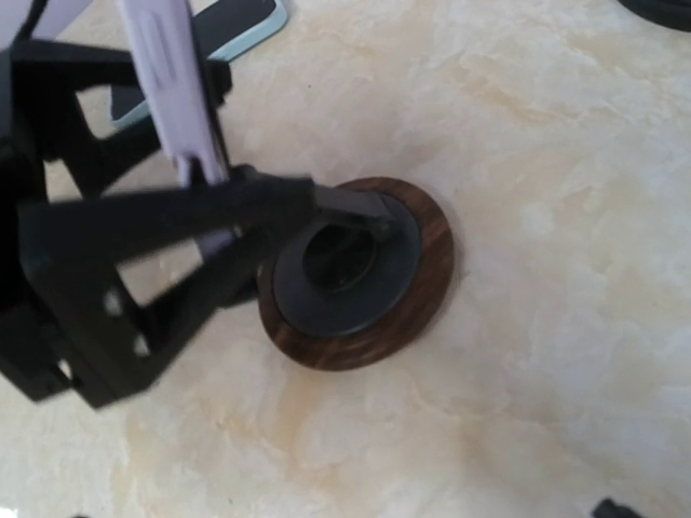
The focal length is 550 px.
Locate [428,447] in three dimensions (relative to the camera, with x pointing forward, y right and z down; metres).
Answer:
(0.198, 0.033, 0.070)

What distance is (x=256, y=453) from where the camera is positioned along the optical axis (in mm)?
226

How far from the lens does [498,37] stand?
0.899 feet

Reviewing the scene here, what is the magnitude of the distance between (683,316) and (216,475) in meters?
0.20

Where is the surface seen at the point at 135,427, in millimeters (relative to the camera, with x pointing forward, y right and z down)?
(260, -103, 84)

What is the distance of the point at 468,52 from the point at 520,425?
0.19 meters

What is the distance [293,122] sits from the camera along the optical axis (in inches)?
12.21

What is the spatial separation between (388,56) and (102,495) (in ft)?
0.92

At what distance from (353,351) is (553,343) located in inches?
3.06

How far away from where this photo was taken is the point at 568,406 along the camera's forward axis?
18.3 centimetres

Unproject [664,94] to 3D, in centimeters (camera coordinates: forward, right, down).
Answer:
(21.8, 14.4, -7.3)

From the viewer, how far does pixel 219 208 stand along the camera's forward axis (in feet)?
0.45

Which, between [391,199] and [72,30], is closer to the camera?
[391,199]

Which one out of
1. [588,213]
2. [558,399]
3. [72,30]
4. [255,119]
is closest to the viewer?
[558,399]

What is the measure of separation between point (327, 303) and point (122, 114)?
0.24 metres

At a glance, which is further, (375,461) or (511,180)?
(511,180)

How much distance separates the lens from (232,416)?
0.785ft

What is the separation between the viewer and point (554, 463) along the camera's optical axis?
176 millimetres

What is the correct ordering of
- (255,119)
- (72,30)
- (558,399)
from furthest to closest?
(72,30) → (255,119) → (558,399)

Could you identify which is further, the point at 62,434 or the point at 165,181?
the point at 165,181

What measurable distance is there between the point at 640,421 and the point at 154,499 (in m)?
0.21

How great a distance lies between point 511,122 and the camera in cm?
24.7

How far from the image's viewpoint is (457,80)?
27.2 cm
